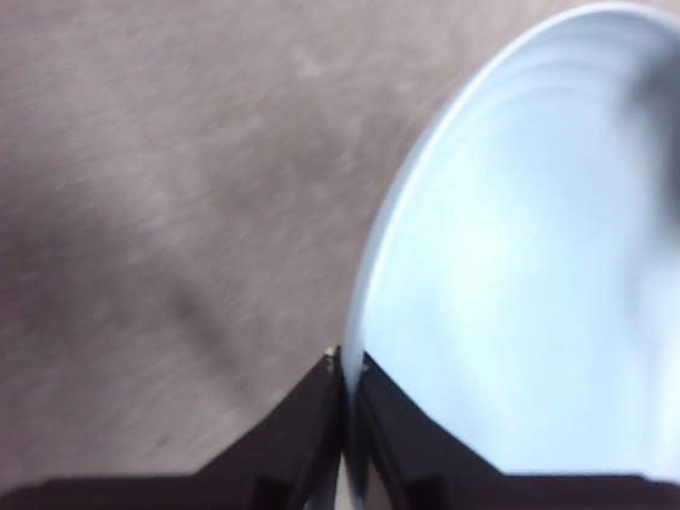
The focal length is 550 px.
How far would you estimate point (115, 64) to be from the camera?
378 millimetres

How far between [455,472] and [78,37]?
39.7 cm

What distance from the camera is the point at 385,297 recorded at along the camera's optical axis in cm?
14.7

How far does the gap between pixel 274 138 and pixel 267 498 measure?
13.91 inches

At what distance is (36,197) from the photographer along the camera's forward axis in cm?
32.5

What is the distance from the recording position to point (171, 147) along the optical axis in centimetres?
36.6

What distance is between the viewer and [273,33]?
436 mm

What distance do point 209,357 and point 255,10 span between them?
0.918ft

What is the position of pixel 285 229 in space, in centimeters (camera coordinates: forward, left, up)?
(36.7, 3.6, 1.7)

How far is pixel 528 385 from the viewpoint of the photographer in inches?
6.88

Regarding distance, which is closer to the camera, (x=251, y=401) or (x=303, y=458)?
(x=303, y=458)

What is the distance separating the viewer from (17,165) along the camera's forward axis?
32.9 cm

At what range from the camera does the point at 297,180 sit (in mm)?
387

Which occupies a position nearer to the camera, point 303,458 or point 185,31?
point 303,458

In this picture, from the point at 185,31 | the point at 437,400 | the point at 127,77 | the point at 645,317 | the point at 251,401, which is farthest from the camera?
the point at 185,31

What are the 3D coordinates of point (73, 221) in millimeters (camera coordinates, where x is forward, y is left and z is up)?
(325, 154, 19)

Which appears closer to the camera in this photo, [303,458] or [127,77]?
[303,458]

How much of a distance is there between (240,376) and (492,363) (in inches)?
7.18

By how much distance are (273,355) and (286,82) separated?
0.21 m

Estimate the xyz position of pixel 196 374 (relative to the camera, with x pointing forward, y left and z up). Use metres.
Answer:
(0.308, 0.079, -0.066)

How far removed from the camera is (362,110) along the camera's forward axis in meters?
0.43

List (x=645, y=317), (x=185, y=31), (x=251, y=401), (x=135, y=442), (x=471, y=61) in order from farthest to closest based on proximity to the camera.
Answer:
(x=471, y=61) → (x=185, y=31) → (x=251, y=401) → (x=135, y=442) → (x=645, y=317)

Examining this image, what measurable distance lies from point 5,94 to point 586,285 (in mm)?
346
